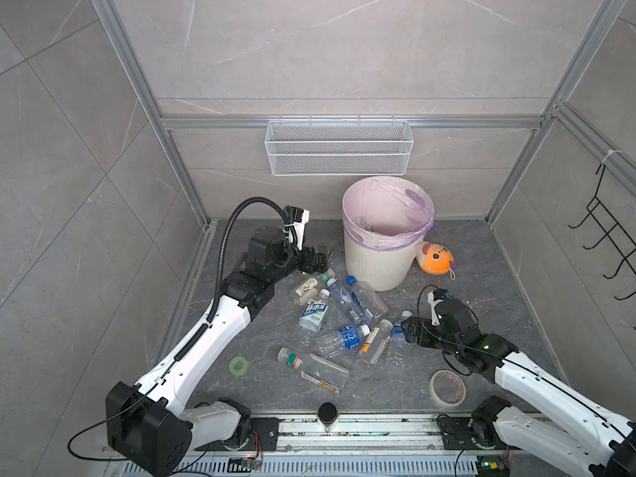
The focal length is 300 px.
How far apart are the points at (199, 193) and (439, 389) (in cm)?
106.2
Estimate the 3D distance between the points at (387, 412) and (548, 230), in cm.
75.7
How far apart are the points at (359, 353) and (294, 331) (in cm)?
19.9
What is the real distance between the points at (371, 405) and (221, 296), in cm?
52.4
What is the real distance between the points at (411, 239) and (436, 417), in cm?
45.7
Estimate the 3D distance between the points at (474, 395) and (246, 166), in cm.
101.2
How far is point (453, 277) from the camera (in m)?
1.01
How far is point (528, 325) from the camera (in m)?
0.94
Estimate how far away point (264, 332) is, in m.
0.93
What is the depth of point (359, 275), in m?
0.98
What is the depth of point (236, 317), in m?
0.50
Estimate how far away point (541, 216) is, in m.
1.00
